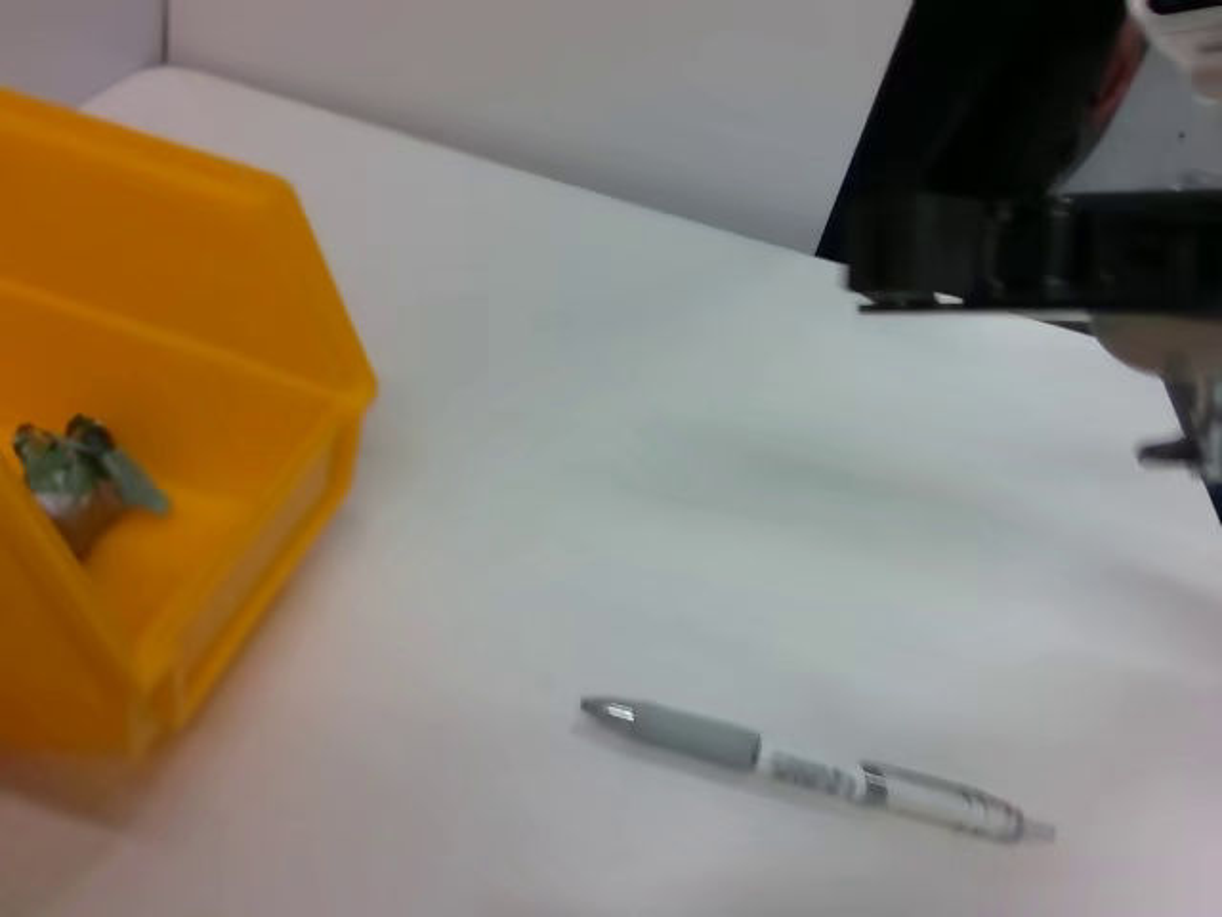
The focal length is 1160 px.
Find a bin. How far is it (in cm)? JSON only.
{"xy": [289, 383], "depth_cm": 36.8}
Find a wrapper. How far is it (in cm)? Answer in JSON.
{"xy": [77, 480], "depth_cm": 36.5}
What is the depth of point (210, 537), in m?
0.390
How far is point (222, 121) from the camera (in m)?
0.639
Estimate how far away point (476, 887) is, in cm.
31.1
